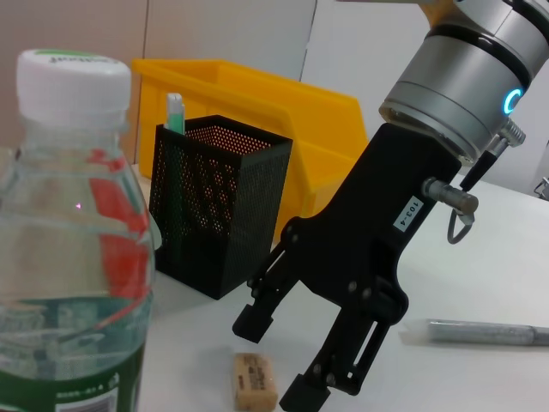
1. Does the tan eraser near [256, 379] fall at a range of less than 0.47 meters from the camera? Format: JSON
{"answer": true}
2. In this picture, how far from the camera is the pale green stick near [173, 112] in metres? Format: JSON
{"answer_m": 0.351}
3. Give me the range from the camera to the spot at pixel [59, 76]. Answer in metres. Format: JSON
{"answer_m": 0.145}
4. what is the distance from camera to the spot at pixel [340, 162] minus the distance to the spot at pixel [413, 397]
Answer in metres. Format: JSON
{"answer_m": 0.236}
